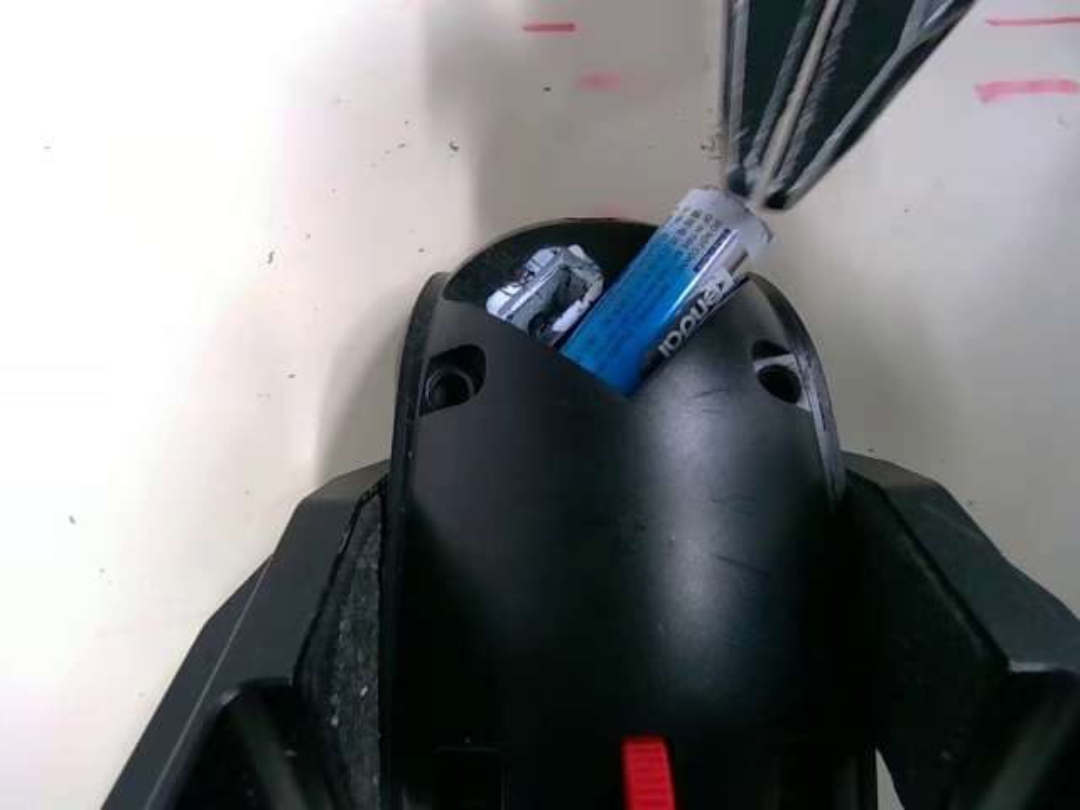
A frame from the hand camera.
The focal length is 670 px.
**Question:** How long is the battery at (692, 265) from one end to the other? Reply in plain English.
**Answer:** I'd say 0.031 m.

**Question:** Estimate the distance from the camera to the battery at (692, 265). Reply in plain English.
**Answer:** It's about 0.089 m away.

